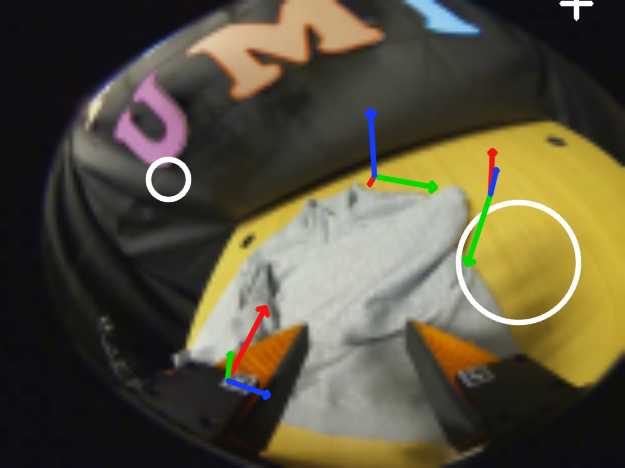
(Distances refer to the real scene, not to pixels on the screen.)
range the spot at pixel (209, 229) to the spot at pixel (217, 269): 19cm.
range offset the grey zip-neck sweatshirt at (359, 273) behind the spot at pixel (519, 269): 13cm.
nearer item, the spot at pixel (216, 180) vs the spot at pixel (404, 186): The spot at pixel (404, 186).
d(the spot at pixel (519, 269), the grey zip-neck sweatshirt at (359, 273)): 21cm.
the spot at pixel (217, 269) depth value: 64cm.
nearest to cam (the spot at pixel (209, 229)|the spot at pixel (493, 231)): The spot at pixel (493, 231).
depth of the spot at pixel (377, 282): 20cm.
